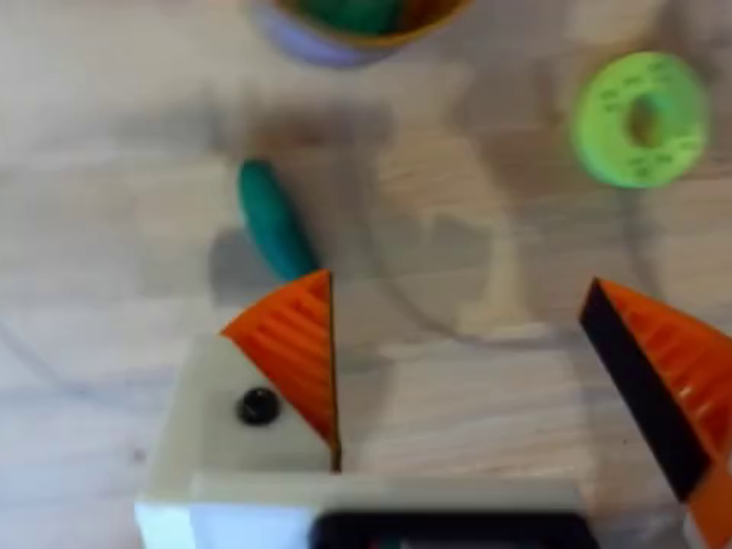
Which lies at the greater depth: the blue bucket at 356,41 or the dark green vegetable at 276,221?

dark green vegetable

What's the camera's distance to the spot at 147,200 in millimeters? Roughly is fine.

340

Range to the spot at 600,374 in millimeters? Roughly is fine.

432

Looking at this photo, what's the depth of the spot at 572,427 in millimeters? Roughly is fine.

435

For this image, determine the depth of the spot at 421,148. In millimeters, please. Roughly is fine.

375

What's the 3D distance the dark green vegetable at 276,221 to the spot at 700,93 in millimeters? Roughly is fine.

318

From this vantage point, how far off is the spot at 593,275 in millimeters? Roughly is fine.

418

